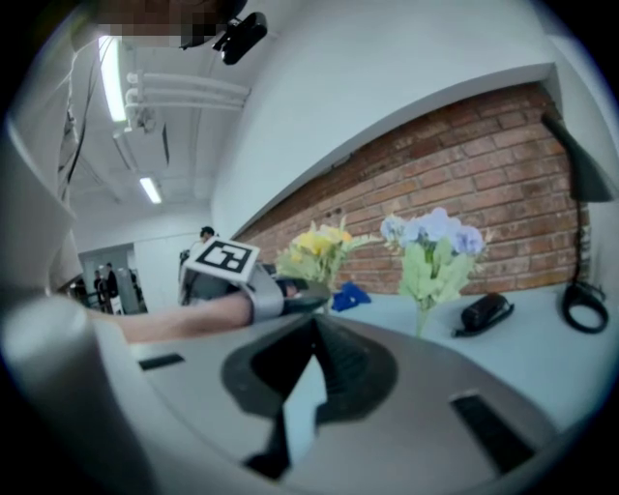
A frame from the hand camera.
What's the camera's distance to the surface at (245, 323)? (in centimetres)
Approx. 11.3 cm.
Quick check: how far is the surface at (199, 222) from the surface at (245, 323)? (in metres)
Approx. 5.004 m.
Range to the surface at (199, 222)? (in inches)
Approx. 146.7 in.
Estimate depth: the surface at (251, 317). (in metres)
Approx. 0.117 m.
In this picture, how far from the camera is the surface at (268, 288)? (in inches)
Approx. 5.0 in.
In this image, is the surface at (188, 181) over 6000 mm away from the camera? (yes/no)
No.
